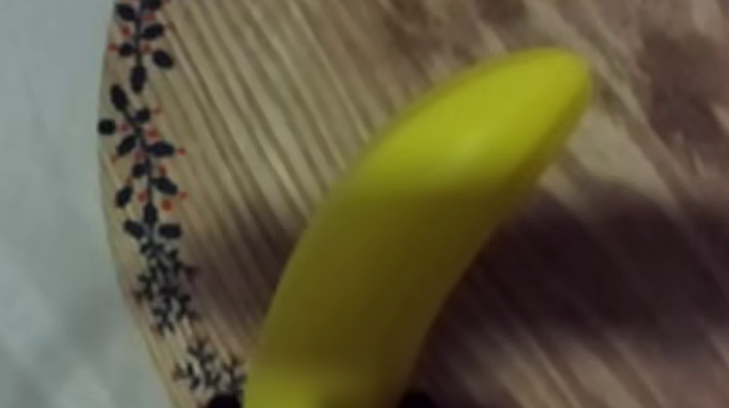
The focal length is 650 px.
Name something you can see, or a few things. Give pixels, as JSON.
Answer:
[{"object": "banana", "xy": [410, 276]}]

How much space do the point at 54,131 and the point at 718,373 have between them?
239 mm

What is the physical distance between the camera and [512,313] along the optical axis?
17.7 centimetres

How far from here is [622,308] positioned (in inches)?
6.62

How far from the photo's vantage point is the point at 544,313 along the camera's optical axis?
0.174 m

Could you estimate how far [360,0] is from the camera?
18.1 centimetres

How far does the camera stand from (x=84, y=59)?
0.216 metres

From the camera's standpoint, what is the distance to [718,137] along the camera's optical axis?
15.8cm

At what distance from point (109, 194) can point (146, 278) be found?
3.2 cm

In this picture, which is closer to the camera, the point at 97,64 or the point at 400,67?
the point at 400,67

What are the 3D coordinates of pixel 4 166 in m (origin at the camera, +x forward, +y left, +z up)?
(0.230, 0.143, 0.016)

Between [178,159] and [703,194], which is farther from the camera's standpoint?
[178,159]

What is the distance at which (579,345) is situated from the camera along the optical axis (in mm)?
172

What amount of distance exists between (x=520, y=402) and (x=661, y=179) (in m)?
0.074

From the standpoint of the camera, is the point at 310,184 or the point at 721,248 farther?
the point at 310,184

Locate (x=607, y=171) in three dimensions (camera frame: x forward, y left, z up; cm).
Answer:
(16.7, -6.6, 0.9)

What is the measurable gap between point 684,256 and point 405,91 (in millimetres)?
91

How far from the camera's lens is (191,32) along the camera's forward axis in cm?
19.6
